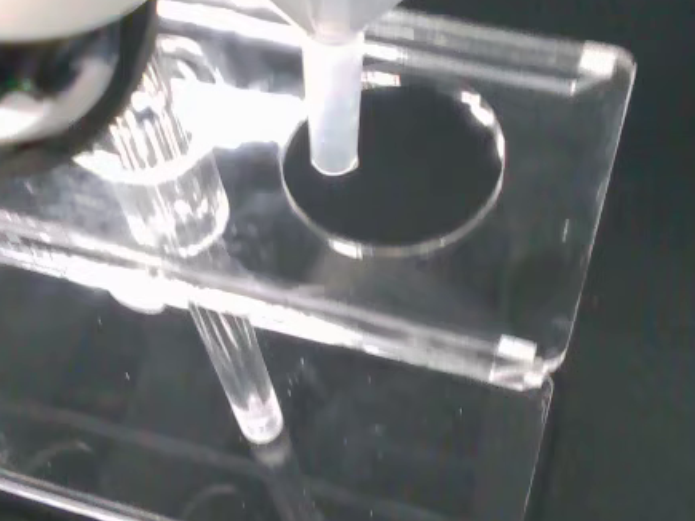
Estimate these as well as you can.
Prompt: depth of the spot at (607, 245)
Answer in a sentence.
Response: Measured from the camera, the spot at (607, 245) is 39.6 centimetres away.

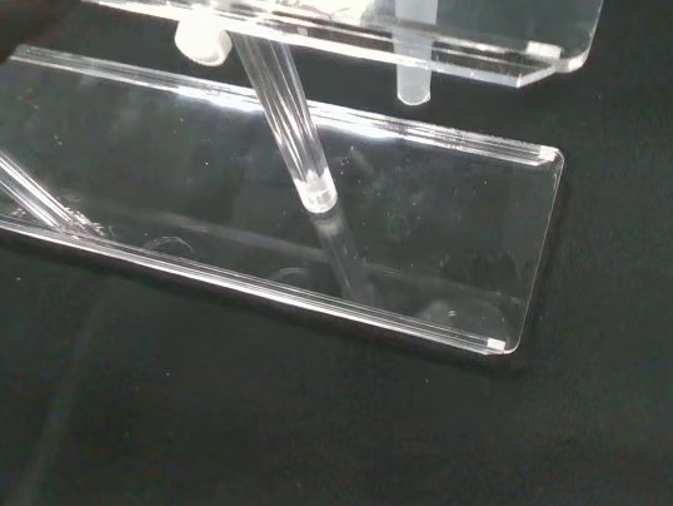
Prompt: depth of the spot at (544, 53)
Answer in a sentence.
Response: Measured from the camera, the spot at (544, 53) is 15.0 centimetres away.

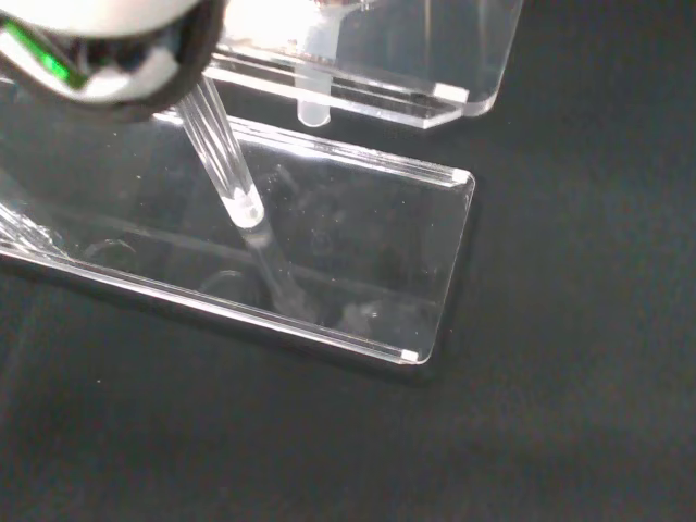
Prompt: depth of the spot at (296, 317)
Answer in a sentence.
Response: Measured from the camera, the spot at (296, 317) is 29.9 centimetres away.

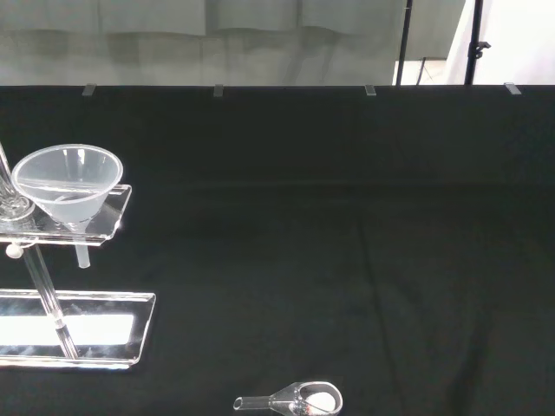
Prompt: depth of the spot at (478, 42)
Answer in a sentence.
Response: Measured from the camera, the spot at (478, 42) is 130.5 centimetres away.

